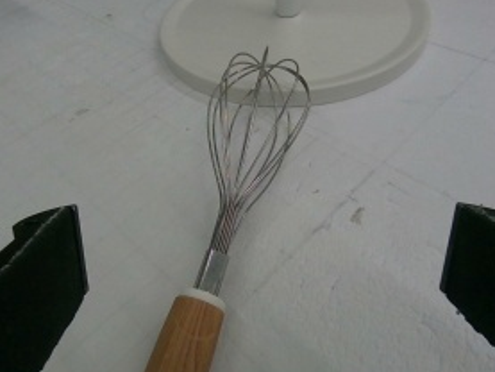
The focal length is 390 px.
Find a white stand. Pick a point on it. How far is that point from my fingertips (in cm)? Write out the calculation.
Where the fingertips would meet: at (251, 226), depth ≈ 11.2 cm
White stand: at (354, 38), depth ≈ 26.8 cm
Ahead = object depth - fingertip depth = 26.8 - 11.2 = 15.6 cm
Right of the fingertips ≈ 8.4 cm
Down from the fingertips ≈ -12.1 cm
Straight-line distance = √(ahead² + right² + down²) = √(15.6² + 8.4² + (-12.1)²) = 21.5 cm
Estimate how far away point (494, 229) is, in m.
0.075
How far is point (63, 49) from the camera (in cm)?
33.4
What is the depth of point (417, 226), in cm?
18.1
